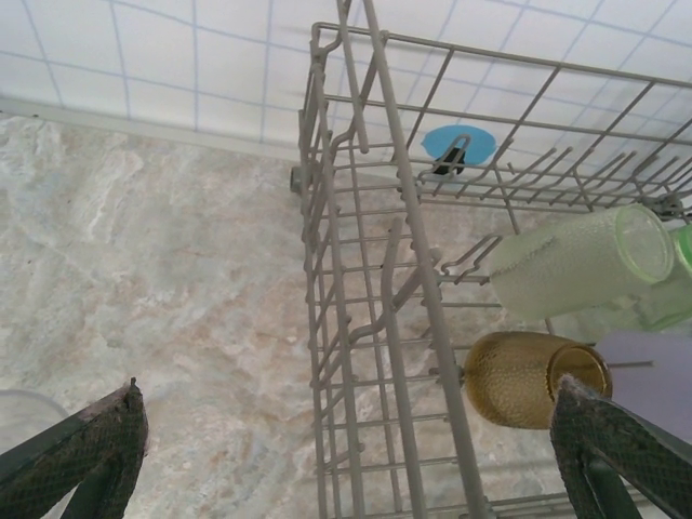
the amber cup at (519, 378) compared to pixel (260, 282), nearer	the amber cup at (519, 378)
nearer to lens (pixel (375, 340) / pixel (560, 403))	pixel (560, 403)
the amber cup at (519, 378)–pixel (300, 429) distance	17 cm
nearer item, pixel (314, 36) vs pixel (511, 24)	pixel (314, 36)
